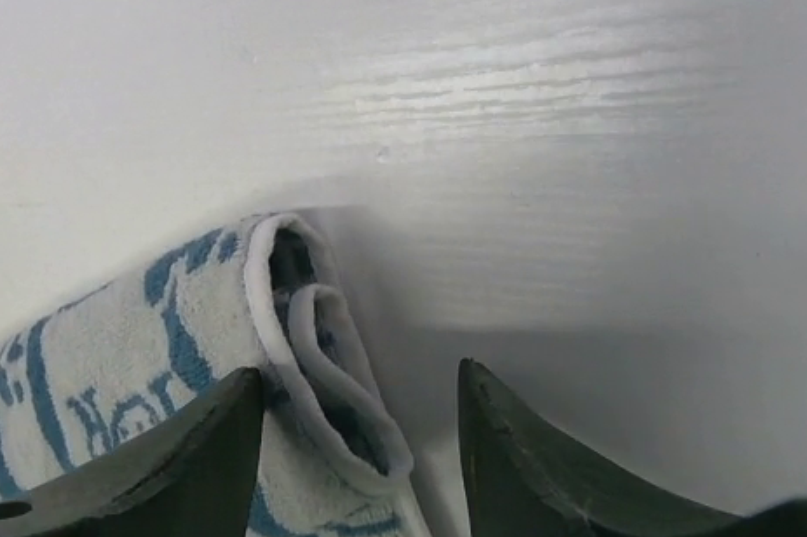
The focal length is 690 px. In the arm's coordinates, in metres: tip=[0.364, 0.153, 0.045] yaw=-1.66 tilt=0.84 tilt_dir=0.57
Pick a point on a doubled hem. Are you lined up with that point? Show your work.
Doubled hem: at (340, 394)
Going straight down, the gripper lands at: (366, 377)
Gap right in the image ≈ -0.005 m
Gap up in the image ≈ -0.003 m
Image right, in the arm's axes = (cos(yaw), sin(yaw)) = (cos(-1.66), sin(-1.66)) = (-0.089, -0.996)
Image up, in the arm's axes = (-sin(yaw), cos(yaw)) = (0.996, -0.089)
Move = gap right × image right + gap up × image up = -0.005 × (-0.089, -0.996) + (-0.003) × (0.996, -0.089) = (-0.003, 0.005) m
New position = tip + move = (0.364, 0.153) + (-0.003, 0.005) = (0.361, 0.158) m
Length of the move = √((-0.003)² + 0.005²) = 0.006 m
Lined up (within 0.02 m)? 0.006 < 0.02, so yes
